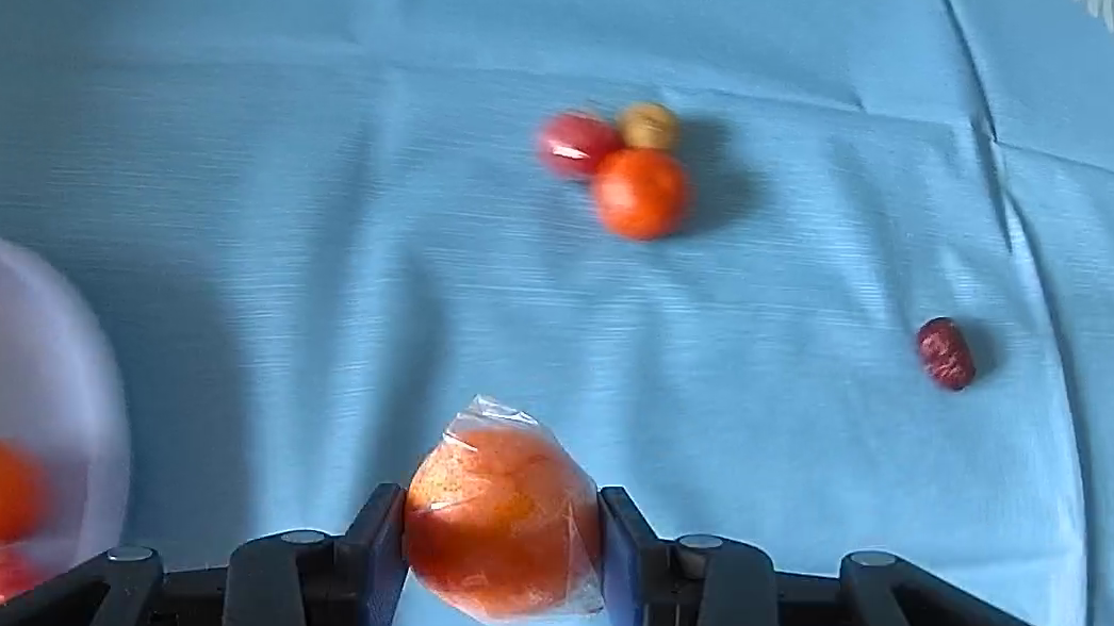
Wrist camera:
(1) In pixel coordinates with the origin at the top-left and y increasing downward, which has the larger y value: the red fruit @ (574, 143) or the lone dark red date?
Solution: The lone dark red date
(2) If the lone dark red date slid sideways at a constant speed, which way, left or right, would get it out of the photo later?
Solution: Left
(3) If the column index for the yellowish fruit @ (652, 127) were accidentally copied from the lone dark red date, would it be too large or too small, with columns numbered left to right?
Solution: Too large
